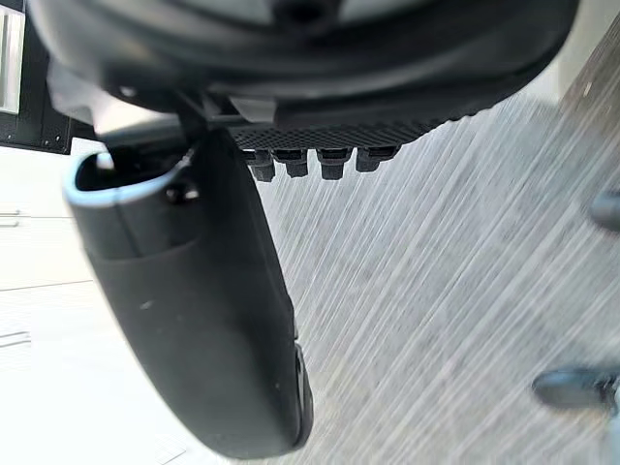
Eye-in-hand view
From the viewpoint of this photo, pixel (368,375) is 75.7 centimetres away.
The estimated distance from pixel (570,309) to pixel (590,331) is 4.4 centimetres.
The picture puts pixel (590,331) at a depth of 48.1 centimetres.
